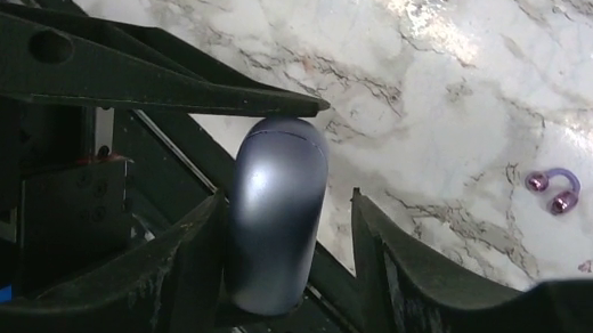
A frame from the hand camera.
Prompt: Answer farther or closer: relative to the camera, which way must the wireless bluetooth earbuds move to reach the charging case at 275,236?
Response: closer

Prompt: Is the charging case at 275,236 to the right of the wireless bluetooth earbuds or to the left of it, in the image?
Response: left

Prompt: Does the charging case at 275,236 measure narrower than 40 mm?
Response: Yep

